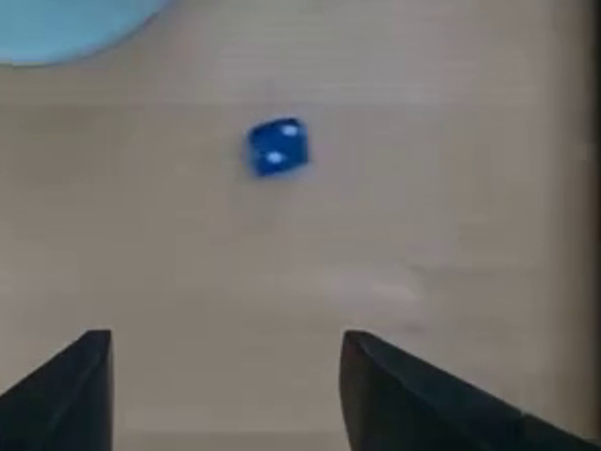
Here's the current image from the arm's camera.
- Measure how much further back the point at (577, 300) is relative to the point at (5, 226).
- ~34 mm
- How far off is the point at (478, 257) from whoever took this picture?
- ~206 mm
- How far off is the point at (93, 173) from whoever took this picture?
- ~184 mm
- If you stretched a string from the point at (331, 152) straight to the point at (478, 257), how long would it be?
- ~53 mm
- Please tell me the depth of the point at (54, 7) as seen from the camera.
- ~178 mm
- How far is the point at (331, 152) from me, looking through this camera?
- ~198 mm
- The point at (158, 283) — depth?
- ~186 mm
